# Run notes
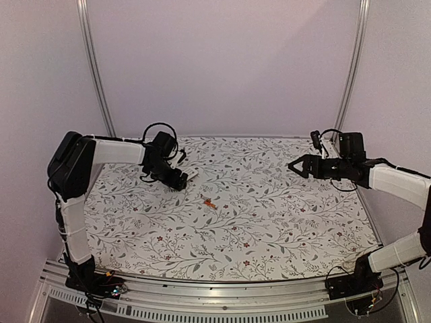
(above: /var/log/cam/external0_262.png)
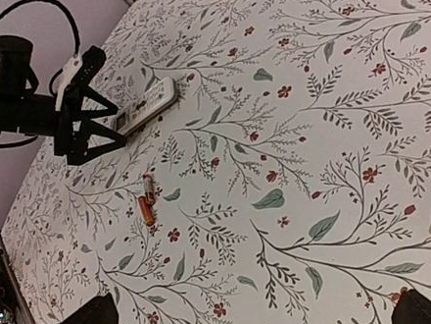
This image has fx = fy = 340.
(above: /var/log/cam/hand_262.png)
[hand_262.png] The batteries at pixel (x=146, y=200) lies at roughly 406 mm from the camera.
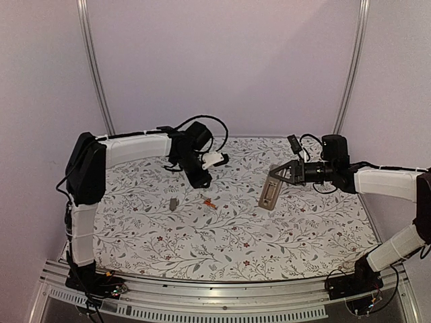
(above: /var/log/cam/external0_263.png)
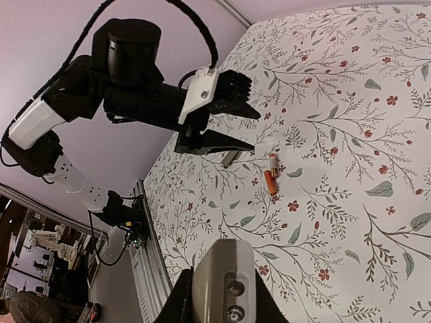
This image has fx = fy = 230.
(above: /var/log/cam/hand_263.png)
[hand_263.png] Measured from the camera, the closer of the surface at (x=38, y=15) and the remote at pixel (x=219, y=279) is the remote at pixel (x=219, y=279).
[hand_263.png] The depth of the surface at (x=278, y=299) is 243 mm.
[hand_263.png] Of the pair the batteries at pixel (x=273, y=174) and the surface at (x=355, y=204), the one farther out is the batteries at pixel (x=273, y=174).
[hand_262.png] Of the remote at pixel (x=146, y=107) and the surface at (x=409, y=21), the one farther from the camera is the remote at pixel (x=146, y=107).
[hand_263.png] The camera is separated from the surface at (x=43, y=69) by 566 mm.
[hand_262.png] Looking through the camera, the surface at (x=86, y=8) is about 791 mm away.
